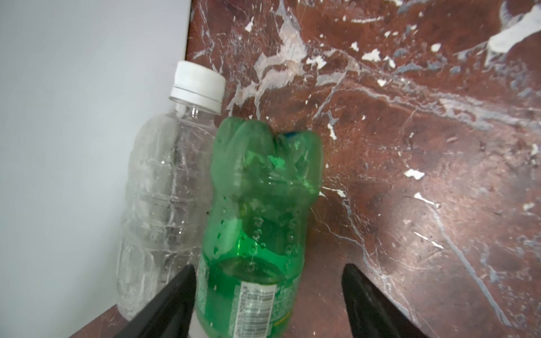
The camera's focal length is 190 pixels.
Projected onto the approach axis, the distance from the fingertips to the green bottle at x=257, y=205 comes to 0.3 inches.
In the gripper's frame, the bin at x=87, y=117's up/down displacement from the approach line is 2.5 inches up.
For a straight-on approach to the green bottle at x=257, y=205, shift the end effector 0.2 inches to the left and 1.4 inches up.
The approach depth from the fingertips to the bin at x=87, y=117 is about 2.0 inches.
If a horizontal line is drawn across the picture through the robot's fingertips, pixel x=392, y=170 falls above it.
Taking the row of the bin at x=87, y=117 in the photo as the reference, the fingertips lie below it.
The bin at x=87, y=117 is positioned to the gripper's left.
